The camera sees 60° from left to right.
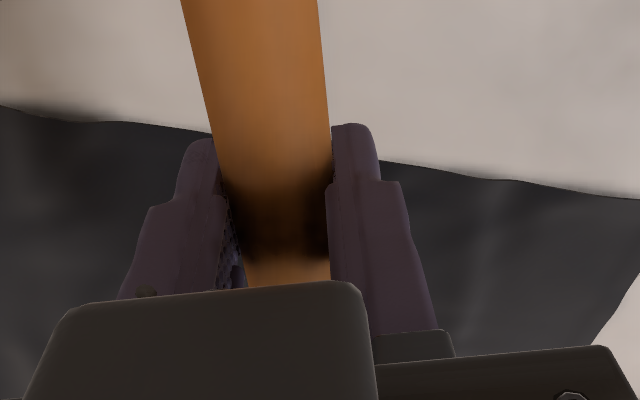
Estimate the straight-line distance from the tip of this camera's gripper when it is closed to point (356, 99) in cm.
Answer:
10.8

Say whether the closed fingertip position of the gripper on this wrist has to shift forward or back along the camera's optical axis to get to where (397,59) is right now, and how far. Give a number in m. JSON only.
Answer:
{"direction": "forward", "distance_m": 0.086}

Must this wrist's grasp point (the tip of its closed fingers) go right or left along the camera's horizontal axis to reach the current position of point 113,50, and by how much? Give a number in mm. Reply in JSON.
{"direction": "left", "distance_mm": 78}

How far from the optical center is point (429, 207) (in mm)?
290

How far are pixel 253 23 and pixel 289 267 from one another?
0.06 m

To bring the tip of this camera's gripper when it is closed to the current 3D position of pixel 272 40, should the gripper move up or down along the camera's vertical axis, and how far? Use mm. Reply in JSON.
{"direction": "up", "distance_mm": 23}

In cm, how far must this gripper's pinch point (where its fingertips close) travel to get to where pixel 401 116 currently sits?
11.8

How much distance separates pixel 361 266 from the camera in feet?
0.34

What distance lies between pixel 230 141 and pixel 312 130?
0.02 m

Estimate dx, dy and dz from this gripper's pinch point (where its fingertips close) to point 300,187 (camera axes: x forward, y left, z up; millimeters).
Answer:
(-29, -5, -5)

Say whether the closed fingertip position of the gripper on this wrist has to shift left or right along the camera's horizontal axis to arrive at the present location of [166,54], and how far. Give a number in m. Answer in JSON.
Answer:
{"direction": "left", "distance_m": 0.056}

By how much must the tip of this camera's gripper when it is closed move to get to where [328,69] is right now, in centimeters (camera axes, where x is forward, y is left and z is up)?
(8.8, -1.4, 5.0)

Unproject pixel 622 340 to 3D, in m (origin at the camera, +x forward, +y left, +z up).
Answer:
(0.360, -0.194, -0.090)

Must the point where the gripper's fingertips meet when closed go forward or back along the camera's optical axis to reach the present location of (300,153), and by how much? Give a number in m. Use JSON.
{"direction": "back", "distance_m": 0.033}

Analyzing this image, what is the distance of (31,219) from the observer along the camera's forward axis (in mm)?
286

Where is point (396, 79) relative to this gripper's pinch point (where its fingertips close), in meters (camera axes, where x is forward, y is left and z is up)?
(0.092, -0.044, 0.046)

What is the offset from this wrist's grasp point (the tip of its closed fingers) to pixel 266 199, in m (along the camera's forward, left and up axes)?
(-0.028, 0.002, -0.007)

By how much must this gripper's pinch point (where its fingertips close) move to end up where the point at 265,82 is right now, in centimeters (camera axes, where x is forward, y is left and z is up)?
(-4.5, 0.1, 1.6)

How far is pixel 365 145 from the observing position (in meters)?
0.14

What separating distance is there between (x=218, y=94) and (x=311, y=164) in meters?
0.03
